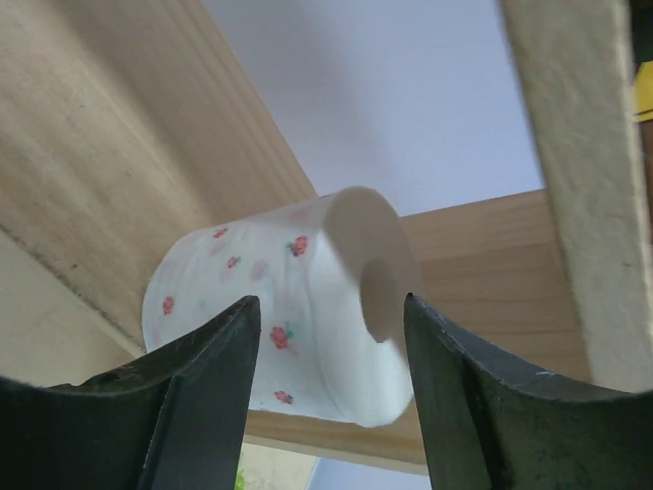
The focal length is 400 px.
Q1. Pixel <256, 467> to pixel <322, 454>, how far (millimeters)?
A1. Straight-line distance, pixel <256, 467> to pixel <322, 454>: 370 mm.

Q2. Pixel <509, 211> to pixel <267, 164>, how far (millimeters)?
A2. Straight-line distance, pixel <509, 211> to pixel <267, 164>: 181 mm.

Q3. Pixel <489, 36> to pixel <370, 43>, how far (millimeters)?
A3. Straight-line distance, pixel <489, 36> to pixel <370, 43>: 114 mm.

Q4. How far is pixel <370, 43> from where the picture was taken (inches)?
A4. In this image, the depth of pixel <370, 43> is roughly 15.9 in.

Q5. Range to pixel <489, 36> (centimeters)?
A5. The z-distance from the camera to pixel <489, 36> is 35.9 cm.

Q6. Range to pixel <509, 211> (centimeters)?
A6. Pixel <509, 211> appears at a camera distance of 28.5 cm.

